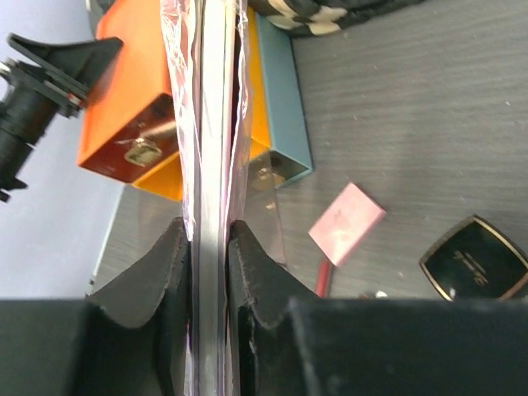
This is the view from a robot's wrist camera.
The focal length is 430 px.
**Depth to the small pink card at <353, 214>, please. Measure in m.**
about 0.439m

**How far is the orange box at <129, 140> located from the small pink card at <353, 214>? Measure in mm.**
about 241mm

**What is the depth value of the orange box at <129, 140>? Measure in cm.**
about 44.6cm

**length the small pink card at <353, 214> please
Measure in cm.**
about 7.2cm

